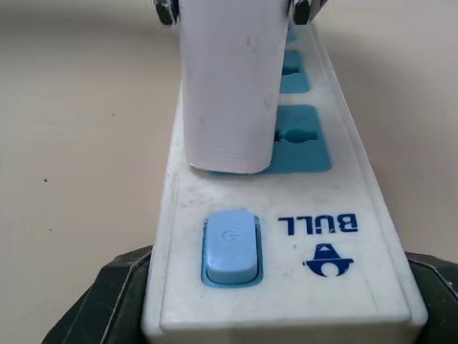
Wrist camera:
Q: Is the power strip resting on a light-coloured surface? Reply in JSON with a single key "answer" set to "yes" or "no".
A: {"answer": "yes"}
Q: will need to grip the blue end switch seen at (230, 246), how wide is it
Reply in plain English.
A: Approximately 1.2 cm.
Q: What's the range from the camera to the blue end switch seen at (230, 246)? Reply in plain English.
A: Close to 7.7 cm.
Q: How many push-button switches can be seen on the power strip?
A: Just one
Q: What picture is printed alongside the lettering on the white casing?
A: It's a dark blue emblem that looks like a bull's head with horns or a figure wearing a wide-brimmed hat.
